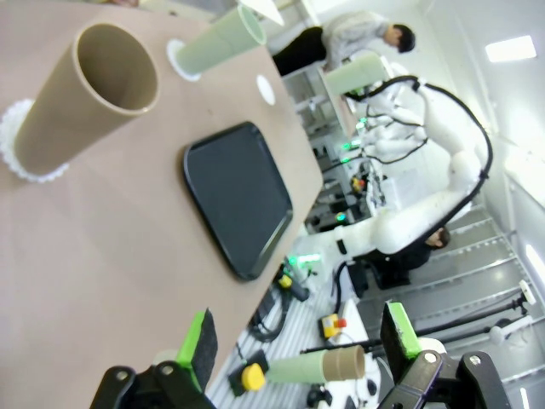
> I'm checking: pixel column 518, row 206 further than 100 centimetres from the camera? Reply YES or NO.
YES
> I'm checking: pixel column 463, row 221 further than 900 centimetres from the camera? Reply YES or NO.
NO
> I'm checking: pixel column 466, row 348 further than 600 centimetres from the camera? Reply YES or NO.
NO
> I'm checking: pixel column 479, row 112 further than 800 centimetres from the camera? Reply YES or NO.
NO
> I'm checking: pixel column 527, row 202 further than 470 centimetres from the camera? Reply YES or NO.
NO
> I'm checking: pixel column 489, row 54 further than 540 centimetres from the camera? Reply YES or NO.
NO
